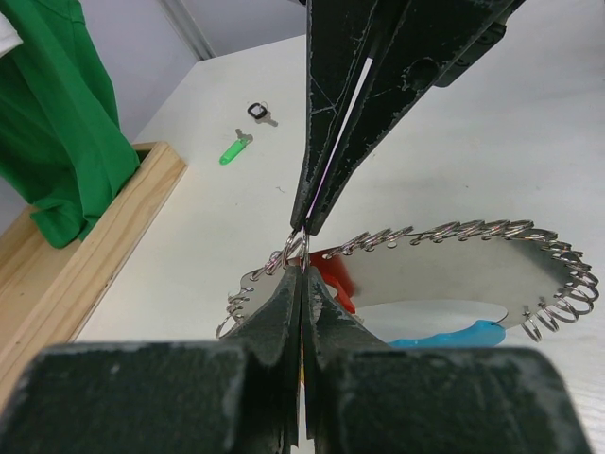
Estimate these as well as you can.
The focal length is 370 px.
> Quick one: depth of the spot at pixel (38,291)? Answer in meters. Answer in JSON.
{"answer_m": 0.497}
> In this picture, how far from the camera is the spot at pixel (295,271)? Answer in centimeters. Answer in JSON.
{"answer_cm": 13.6}
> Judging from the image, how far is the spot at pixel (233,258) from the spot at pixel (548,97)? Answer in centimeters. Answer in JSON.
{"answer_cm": 34.9}
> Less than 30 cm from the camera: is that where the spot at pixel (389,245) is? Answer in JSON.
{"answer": true}
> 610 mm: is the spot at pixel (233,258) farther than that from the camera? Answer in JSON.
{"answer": false}
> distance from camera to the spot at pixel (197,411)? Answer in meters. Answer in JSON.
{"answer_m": 0.030}
